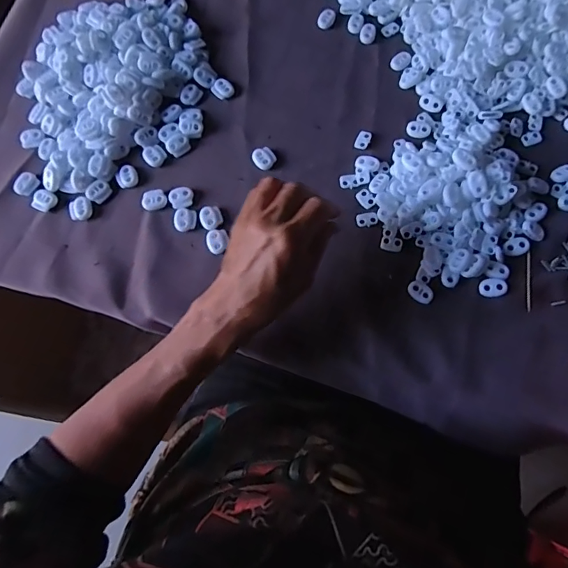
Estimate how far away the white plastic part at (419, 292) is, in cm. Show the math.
Edge pixels: (409, 284), (431, 300)
Actual span ≈ 2.4 cm
Span in pixels = √((431 − 409)² + (300 − 284)²) = 27 px
Focal length ≈ 460 px
Distance = focal length × actual span / span in pixels = 460 × 2.4 / 27 = 40.9 cm
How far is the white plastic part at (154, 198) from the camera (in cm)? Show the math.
Edge pixels: (141, 200), (167, 200)
Actual span ≈ 2.4 cm
Span in pixels = 167 − 141 = 26 px
Distance = focal length × actual span / span in pixels = 460 × 2.4 / 26 = 42.5 cm
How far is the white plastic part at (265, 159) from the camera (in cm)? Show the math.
Edge pixels: (251, 159), (277, 159)
Actual span ≈ 2.5 cm
Span in pixels = 277 − 251 = 26 px
Distance = focal length × actual span / span in pixels = 460 × 2.5 / 26 = 44.2 cm
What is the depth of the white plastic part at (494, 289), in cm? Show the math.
Edge pixels: (478, 287), (507, 287)
Actual span ≈ 2.5 cm
Span in pixels = 507 − 478 = 29 px
Distance = focal length × actual span / span in pixels = 460 × 2.5 / 29 = 39.7 cm
